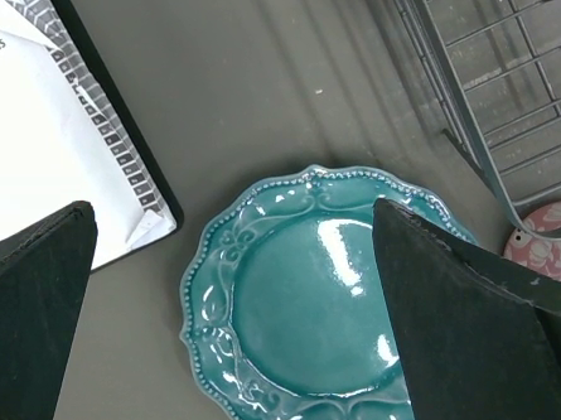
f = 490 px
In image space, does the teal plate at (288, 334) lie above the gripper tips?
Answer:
no
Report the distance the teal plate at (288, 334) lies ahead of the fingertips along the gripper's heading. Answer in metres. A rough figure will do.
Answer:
0.04
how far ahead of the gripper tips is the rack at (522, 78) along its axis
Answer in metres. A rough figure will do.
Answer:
0.16
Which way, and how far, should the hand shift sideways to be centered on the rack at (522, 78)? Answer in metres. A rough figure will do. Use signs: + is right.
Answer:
0.19
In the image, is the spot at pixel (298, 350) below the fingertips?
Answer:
yes
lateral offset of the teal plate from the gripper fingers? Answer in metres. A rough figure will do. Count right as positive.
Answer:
0.04
